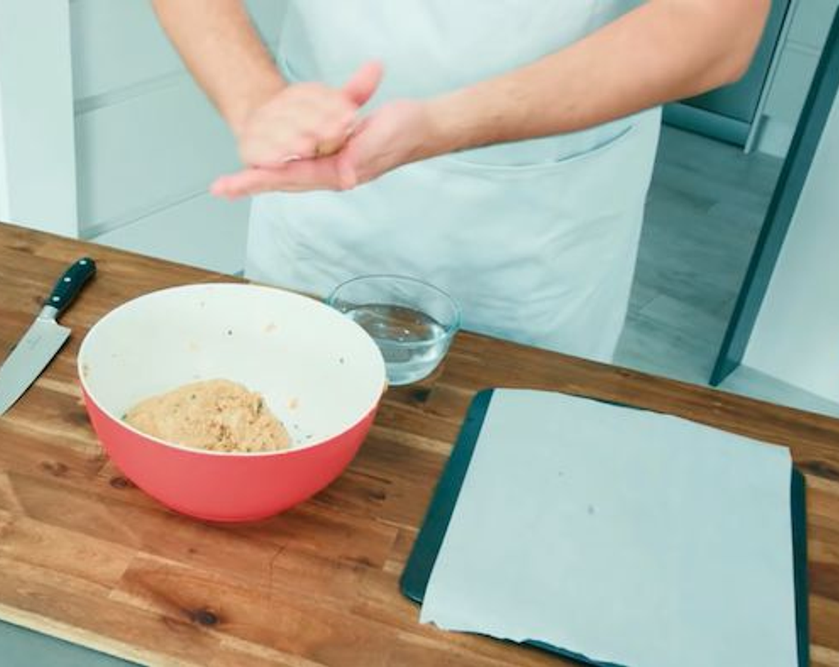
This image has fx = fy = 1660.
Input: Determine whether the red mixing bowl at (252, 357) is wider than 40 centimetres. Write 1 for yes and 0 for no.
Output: 0
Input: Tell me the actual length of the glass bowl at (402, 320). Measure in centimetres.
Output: 12 centimetres.
